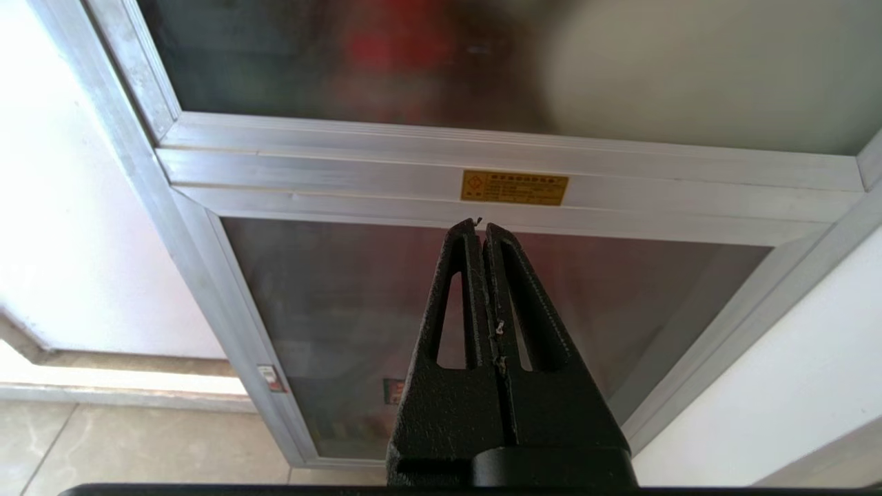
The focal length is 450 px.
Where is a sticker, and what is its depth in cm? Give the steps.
Position in the image: (488, 184)
Opposite edges: (462, 184), (565, 190)
Size in the image = √((565 - 462)² + (190 - 184)²) = 103 px
Actual size ≈ 9.2 cm
Depth = focal length × actual size / size in the image = 450 × 9.2 / 103 = 40.2 cm
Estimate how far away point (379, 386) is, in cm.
66.4
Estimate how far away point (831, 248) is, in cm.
43.5
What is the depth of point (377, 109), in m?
0.35
